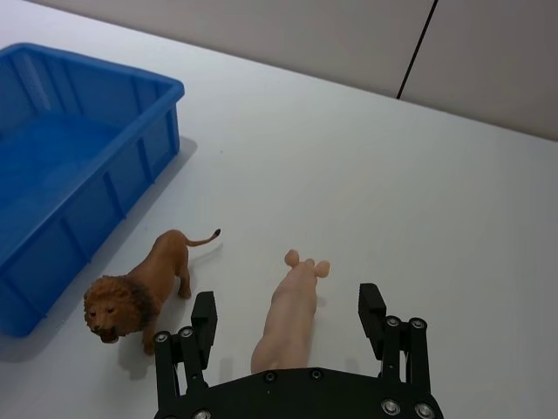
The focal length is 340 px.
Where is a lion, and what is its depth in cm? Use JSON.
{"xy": [139, 287], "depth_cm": 18.7}
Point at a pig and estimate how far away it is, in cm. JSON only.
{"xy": [293, 314], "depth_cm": 21.4}
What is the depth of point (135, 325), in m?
0.181
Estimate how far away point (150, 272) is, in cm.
20.3
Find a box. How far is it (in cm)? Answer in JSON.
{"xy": [131, 76], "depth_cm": 32.3}
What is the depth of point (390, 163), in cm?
38.8
